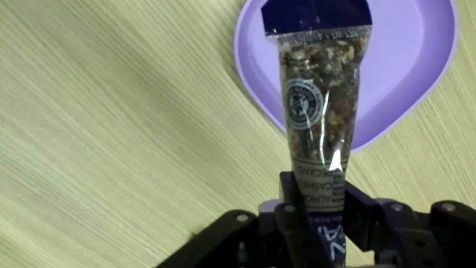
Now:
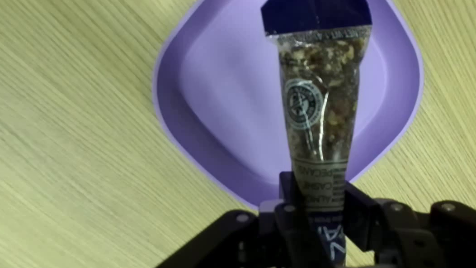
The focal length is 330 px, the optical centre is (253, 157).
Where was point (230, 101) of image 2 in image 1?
hidden
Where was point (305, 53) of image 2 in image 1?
moved
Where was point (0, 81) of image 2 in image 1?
[89, 32]
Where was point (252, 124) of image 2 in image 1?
hidden
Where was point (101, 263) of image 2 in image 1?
[165, 206]
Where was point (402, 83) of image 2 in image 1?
[436, 41]
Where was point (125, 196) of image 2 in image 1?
[191, 143]
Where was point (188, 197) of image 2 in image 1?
[245, 144]
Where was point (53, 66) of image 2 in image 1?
[138, 19]
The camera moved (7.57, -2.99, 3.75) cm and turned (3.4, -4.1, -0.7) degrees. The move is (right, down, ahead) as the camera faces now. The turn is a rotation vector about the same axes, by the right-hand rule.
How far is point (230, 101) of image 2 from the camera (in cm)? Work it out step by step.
Match in image 1: hidden, so can't triangulate
Depth ≈ 27.5 cm
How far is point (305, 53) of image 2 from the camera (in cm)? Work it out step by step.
Match in image 1: it moved, so can't triangulate
Depth ≈ 12.4 cm
